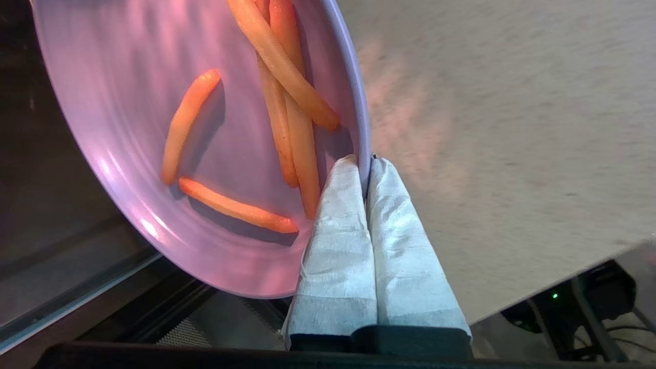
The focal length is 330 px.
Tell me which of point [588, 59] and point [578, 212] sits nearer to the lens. point [588, 59]
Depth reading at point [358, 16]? 230 mm
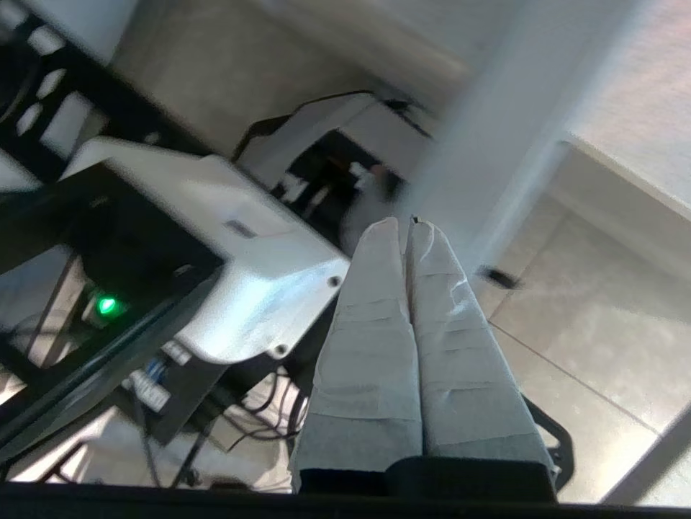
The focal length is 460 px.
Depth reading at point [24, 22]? 429 mm
